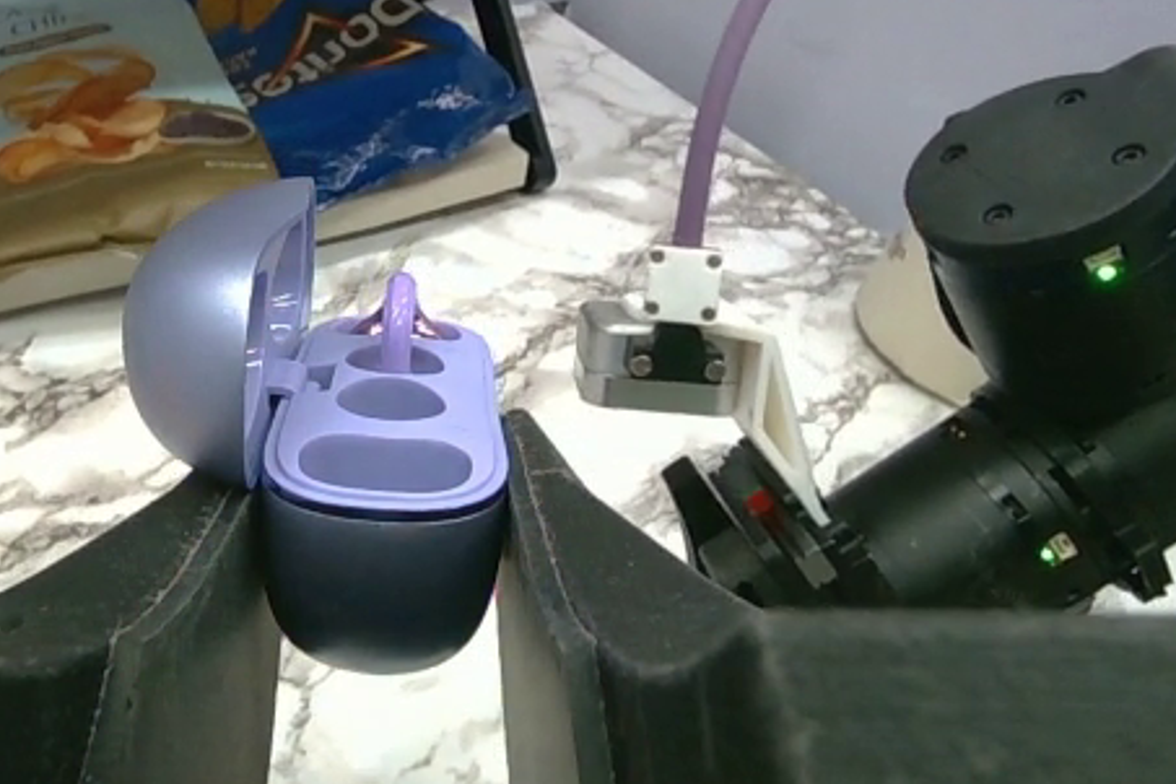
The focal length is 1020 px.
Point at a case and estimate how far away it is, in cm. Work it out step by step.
Location: (359, 424)
Opposite edges: (201, 212), (477, 626)
Span in the image = sqrt((477 - 201)^2 + (626 - 212)^2) = 498 px
True span: about 5.4 cm
Depth = focal length * true span / span in the image = 1020 * 5.4 / 498 = 11.1 cm
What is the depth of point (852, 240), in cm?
74.2
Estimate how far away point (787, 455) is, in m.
0.26
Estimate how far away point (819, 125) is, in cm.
83.4
